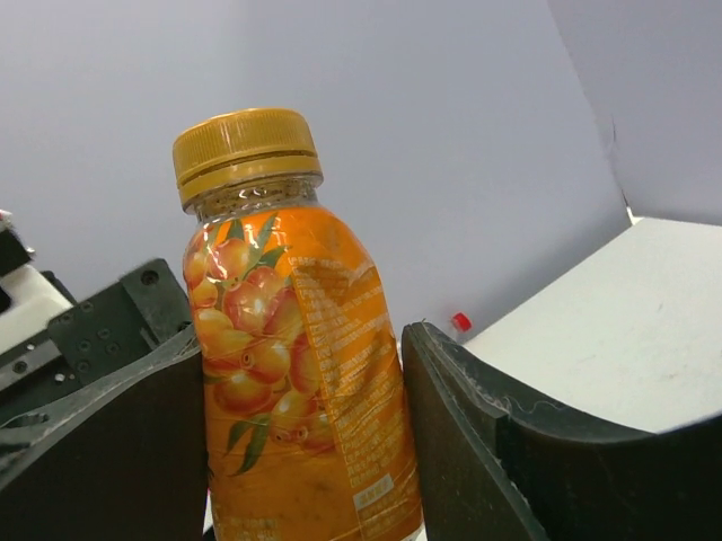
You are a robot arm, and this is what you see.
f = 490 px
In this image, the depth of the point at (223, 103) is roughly 0.667 m.
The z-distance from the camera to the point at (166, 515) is 0.088 m.
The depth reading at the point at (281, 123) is 0.122 m.
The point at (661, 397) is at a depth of 0.551 m.
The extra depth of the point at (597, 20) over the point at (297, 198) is 0.618 m.
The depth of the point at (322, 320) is 0.108 m.
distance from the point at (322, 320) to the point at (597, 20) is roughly 0.818 m
